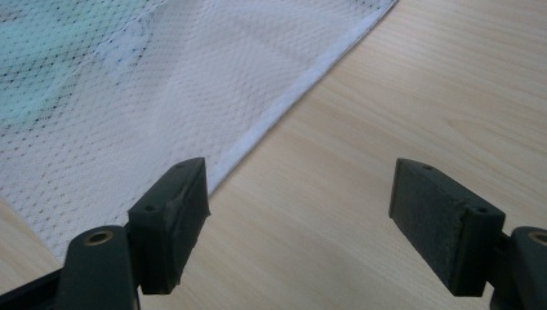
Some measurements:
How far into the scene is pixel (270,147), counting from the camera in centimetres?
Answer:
Looking through the camera, pixel (270,147) is about 17.8 cm away.
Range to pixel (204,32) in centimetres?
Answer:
The scene depth at pixel (204,32) is 22.8 cm.
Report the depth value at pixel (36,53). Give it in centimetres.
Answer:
Relative to the camera, pixel (36,53) sits at a depth of 21.3 cm.
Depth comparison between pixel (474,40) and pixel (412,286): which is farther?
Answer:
Of pixel (474,40) and pixel (412,286), the one farther from the camera is pixel (474,40).
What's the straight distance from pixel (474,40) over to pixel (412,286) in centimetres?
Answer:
distance from pixel (474,40) to pixel (412,286) is roughly 18.9 cm
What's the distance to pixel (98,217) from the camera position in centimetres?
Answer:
The z-distance from the camera to pixel (98,217) is 16.6 cm.
